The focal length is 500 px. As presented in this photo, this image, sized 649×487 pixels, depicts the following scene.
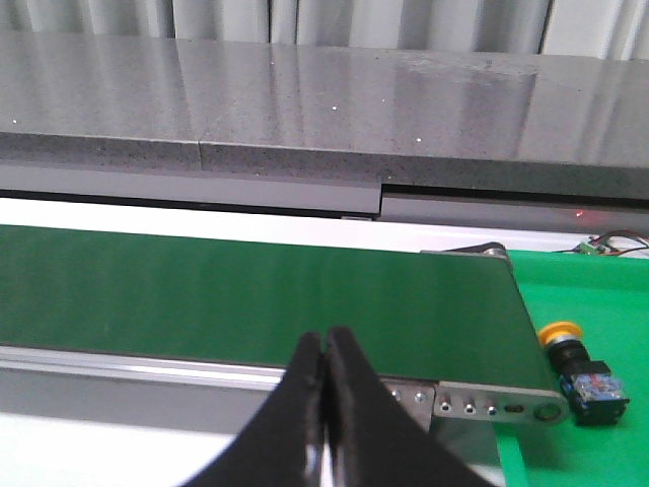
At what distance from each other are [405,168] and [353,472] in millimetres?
537

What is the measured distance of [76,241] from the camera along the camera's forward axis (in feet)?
1.468

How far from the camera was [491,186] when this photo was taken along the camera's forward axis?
582 millimetres

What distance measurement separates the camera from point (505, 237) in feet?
1.974

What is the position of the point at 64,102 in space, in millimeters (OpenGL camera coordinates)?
(-364, 182, -714)

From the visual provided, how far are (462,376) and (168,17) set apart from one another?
112.4 cm

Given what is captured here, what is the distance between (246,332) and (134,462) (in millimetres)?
114

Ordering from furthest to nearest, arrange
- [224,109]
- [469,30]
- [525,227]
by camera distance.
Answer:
1. [469,30]
2. [224,109]
3. [525,227]

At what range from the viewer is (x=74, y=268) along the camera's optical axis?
41.3 cm

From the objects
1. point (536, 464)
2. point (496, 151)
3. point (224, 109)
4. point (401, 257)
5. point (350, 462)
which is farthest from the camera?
point (224, 109)

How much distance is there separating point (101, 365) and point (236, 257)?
13.7 centimetres

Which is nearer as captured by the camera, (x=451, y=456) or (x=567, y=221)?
(x=451, y=456)

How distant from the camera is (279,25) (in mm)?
1133

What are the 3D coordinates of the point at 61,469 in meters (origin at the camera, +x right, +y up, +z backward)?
(-0.173, -0.158, -0.336)

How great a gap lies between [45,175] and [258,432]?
683mm

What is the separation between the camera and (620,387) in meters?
0.365

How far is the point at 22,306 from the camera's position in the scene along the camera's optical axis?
37.0cm

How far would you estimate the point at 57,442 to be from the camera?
0.353 m

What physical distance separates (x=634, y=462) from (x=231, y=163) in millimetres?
479

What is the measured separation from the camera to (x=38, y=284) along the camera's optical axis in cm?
39.3

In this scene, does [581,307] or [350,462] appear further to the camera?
[581,307]

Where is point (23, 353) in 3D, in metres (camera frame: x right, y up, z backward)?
(-0.199, -0.082, -0.337)

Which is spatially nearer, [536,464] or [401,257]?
[536,464]
